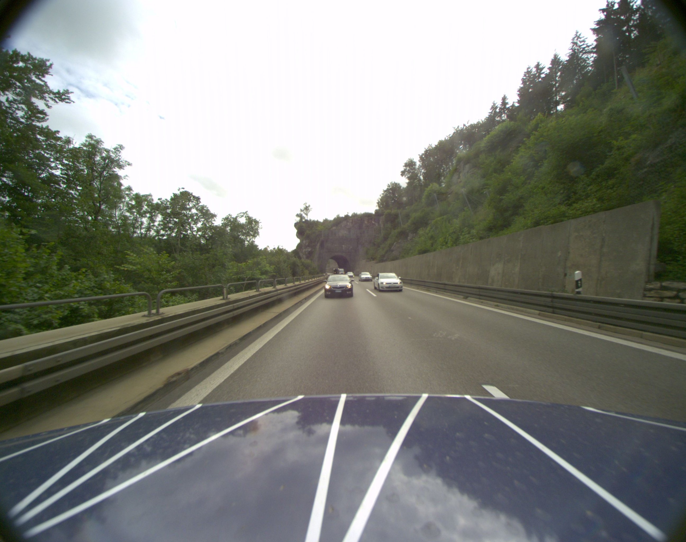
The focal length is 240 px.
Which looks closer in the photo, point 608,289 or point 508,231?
point 608,289

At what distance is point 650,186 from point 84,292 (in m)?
18.0

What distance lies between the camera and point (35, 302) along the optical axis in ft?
19.4

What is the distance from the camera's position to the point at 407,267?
2763 cm

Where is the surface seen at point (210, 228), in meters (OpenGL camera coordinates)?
(-21.94, 7.37, -39.54)

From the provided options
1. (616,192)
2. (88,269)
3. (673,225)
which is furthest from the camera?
(88,269)

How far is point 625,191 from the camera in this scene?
28.4ft

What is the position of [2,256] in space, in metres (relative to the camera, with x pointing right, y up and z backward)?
(-7.52, 0.37, -5.30)

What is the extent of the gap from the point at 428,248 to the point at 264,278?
1797cm

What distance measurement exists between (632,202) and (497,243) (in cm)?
431

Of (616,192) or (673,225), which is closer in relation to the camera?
(673,225)

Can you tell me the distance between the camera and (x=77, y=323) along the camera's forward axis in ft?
23.7

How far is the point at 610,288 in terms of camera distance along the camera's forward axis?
6.18 metres

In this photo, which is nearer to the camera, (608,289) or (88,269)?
(608,289)

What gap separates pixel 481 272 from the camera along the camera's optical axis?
1230cm

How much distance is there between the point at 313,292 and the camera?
18.2 metres

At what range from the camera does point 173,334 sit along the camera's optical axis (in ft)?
13.2

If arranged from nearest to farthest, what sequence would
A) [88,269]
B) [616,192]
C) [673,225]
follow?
[673,225] < [616,192] < [88,269]

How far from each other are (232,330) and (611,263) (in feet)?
33.0

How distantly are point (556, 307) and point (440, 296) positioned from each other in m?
7.75

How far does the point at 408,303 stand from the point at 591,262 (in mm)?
6643

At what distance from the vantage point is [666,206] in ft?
21.1

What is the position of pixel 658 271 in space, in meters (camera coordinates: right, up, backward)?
(7.18, 0.04, -5.50)
